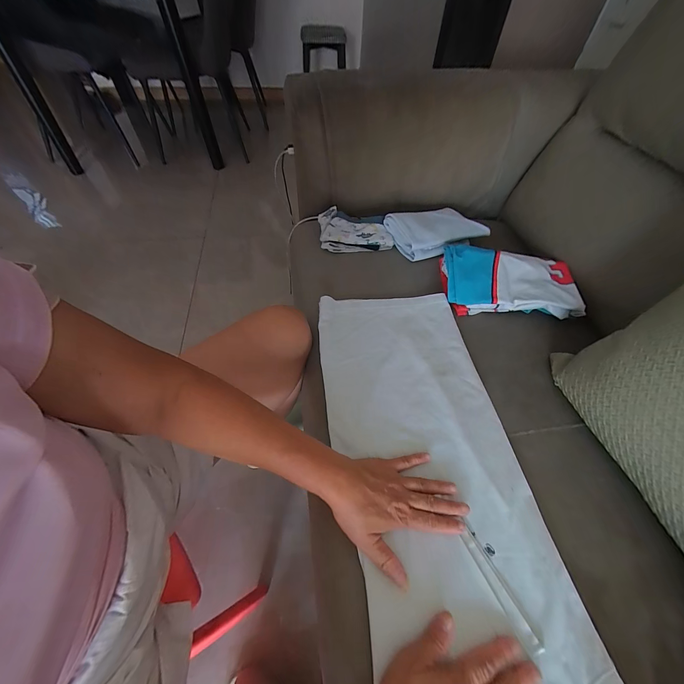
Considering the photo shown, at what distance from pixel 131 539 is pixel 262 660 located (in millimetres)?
458

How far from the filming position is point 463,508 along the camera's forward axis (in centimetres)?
36.1

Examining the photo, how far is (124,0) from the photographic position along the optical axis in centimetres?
135.1

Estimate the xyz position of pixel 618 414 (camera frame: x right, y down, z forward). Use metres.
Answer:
(0.353, 0.092, 0.382)

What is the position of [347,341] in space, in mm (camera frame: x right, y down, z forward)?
(9, -1, 510)

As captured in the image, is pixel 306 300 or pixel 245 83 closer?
pixel 306 300

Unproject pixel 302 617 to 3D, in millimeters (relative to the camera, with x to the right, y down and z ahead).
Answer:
(-79, 545, 592)

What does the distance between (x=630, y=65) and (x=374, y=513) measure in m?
0.818

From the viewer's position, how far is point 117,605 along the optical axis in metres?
0.281

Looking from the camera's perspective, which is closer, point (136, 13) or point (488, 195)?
point (488, 195)

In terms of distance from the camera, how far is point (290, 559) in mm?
650

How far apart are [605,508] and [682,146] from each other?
0.560 metres

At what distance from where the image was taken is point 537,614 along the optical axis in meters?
0.314

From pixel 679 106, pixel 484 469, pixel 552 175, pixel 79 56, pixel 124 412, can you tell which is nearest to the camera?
pixel 124 412

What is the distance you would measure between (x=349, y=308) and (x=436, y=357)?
179 mm

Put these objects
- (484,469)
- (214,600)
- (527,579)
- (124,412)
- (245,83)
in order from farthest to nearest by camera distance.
(245,83) → (214,600) → (484,469) → (527,579) → (124,412)

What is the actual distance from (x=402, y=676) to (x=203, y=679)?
498 mm

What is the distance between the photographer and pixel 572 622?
0.305 m

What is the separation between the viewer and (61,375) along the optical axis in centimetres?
22.1

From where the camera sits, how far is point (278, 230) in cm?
149.7

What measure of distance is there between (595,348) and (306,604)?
70.4 cm

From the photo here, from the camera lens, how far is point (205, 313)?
174.1 centimetres
